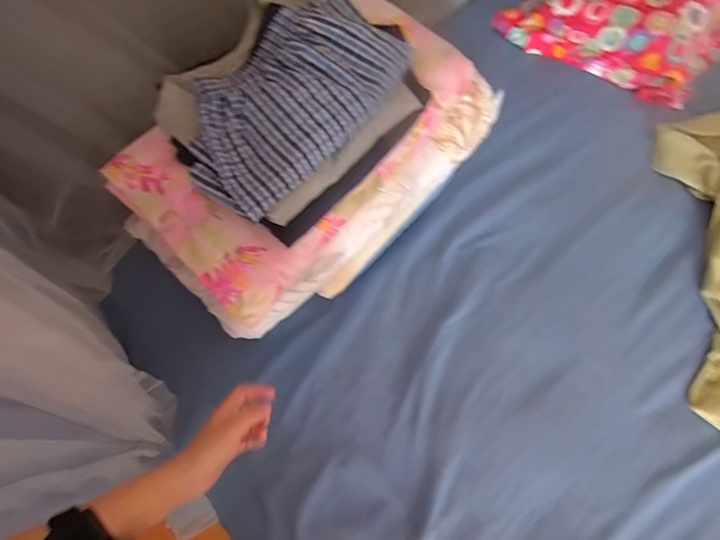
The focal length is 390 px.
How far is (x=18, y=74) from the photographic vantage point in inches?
15.98

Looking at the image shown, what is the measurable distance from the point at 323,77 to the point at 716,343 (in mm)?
716

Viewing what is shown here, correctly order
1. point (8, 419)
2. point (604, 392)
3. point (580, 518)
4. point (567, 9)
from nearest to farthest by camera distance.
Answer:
point (8, 419) < point (580, 518) < point (604, 392) < point (567, 9)

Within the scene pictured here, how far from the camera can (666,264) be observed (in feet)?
2.06

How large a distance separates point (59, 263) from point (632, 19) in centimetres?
106.9

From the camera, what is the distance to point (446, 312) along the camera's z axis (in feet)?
2.14

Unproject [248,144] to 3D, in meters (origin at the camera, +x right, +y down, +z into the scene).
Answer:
(-0.127, -0.144, 0.478)

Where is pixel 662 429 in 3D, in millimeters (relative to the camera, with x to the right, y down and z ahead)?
(477, 251, 563)

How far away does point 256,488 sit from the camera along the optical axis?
0.59 m

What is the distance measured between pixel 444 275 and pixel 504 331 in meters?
0.14

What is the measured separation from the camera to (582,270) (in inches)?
25.36

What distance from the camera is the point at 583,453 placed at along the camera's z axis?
0.57 m

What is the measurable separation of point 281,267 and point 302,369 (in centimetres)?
21.1

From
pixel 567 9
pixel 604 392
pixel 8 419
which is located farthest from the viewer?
pixel 567 9

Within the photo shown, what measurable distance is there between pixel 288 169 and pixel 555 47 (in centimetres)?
65.9

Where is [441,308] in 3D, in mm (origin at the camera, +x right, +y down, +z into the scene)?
(142, 66, 655)

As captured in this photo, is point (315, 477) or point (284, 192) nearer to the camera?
point (284, 192)

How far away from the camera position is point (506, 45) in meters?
0.81

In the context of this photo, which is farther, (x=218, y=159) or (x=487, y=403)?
(x=487, y=403)

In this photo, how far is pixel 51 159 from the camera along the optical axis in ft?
1.81

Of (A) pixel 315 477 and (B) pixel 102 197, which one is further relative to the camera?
(B) pixel 102 197

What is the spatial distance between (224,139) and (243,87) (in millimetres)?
71

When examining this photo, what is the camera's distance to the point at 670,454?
55.1 cm
